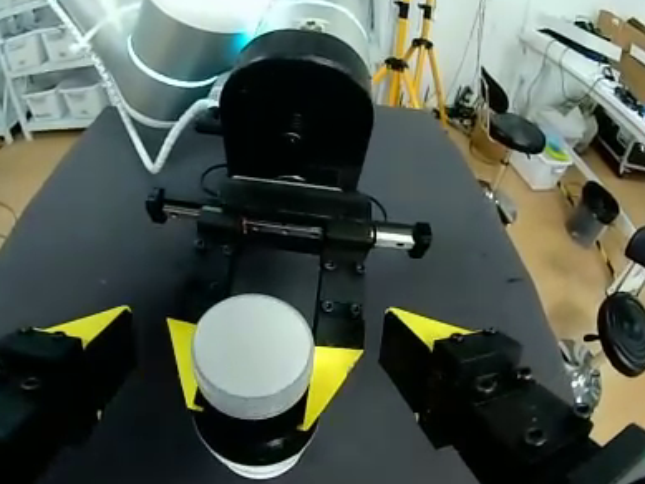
What distance separates pixel (x=221, y=171) from the camera?
A: 328 mm
B: 468 mm
C: 668 mm
Answer:
B
Checking: how far is pixel (x=521, y=325) from my camera right now?
A: 341 mm
B: 165 mm
Answer:
A
Compare the depth of pixel (x=234, y=19) and pixel (x=160, y=247). Which is farther?
A: pixel (x=160, y=247)
B: pixel (x=234, y=19)
Answer:
A
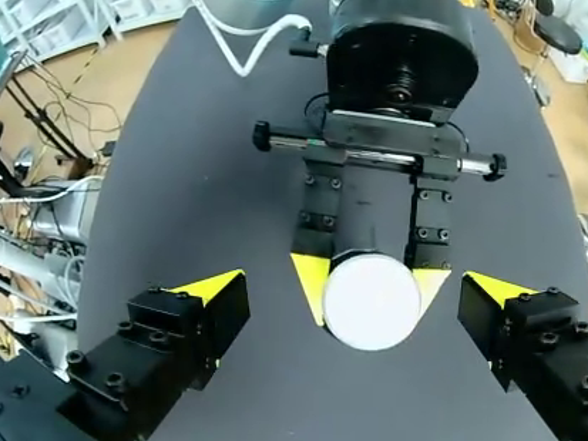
What distance separates pixel (x=130, y=34) from the camera?
A: 1763 mm
B: 3233 mm
Answer:
A
Checking: how far is pixel (x=322, y=271) from my camera right now?
A: 145 mm
B: 101 mm
Answer:
A
Compare the depth of pixel (x=494, y=155) and pixel (x=379, y=199). Which is farther?
A: pixel (x=379, y=199)
B: pixel (x=494, y=155)
Answer:
A
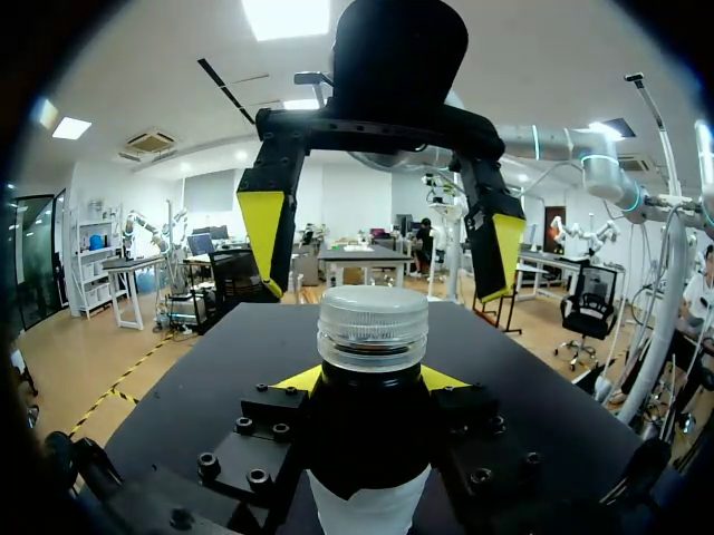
What distance separates pixel (x=185, y=152) from the camera?
A: 1301 mm
B: 1949 mm
C: 2921 mm
Answer:
C
Checking: how far is pixel (x=195, y=146) from my camera right now?
A: 2929 mm
B: 527 mm
C: 1654 mm
D: 934 mm
Answer:
A
Compare the depth of pixel (x=351, y=79) and pixel (x=557, y=304). Which is farther?
A: pixel (x=557, y=304)
B: pixel (x=351, y=79)
Answer:
A
